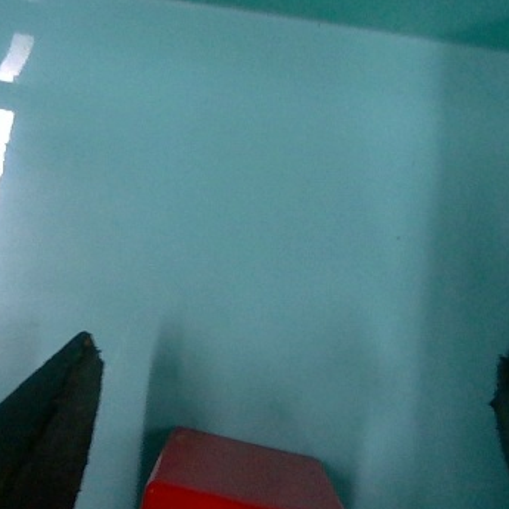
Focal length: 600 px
- required lateral move for the red block: left
